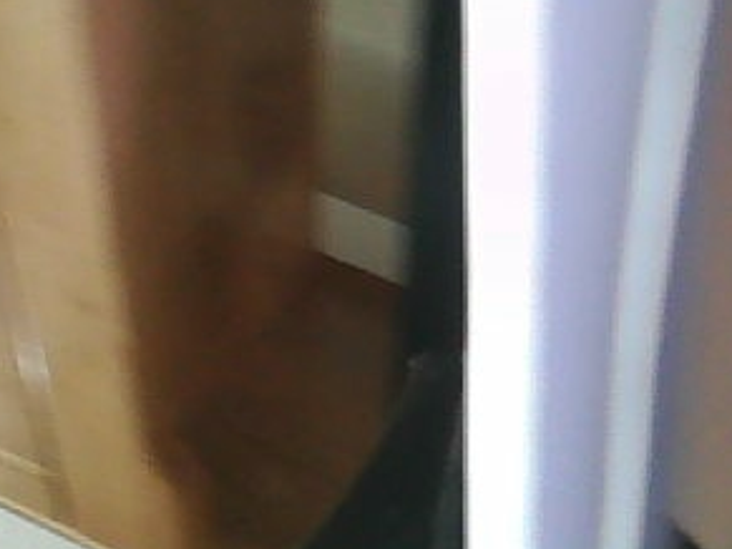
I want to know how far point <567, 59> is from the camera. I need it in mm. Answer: 70 mm
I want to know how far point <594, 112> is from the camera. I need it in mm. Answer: 74 mm
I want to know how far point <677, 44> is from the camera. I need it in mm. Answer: 109 mm
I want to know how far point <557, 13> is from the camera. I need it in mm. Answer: 68 mm
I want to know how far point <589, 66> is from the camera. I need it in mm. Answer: 71 mm
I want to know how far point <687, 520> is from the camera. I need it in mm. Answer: 149 mm
